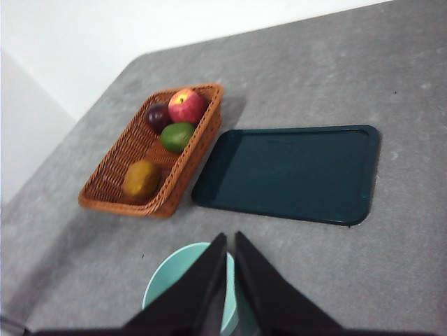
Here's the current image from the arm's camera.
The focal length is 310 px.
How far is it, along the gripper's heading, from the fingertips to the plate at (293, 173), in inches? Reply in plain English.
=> Measured along the approach axis, the fingertips are short of the plate at (293, 173) by 12.5 inches.
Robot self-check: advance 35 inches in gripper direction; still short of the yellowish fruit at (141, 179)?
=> No.
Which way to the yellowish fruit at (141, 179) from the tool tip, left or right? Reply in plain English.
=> With the gripper as reference, the yellowish fruit at (141, 179) sits to the left.
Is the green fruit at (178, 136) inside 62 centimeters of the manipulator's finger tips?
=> Yes.
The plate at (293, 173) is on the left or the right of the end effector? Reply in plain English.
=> In this image, the plate at (293, 173) sits on the gripper's right.
